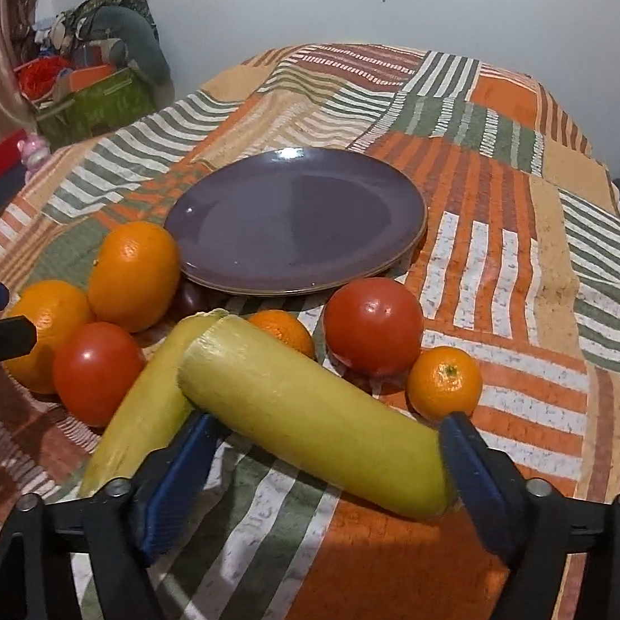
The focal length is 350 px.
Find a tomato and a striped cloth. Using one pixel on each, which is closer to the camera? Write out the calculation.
Tomato: at (371, 318), depth ≈ 14.3 cm
Striped cloth: at (284, 584), depth ≈ 9.3 cm
Compare the depths: 9.3 < 14.3
Closer: striped cloth
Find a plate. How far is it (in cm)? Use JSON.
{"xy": [293, 219], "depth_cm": 24.3}
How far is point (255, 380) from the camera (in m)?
0.105
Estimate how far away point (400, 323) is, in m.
0.141
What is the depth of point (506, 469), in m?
0.075
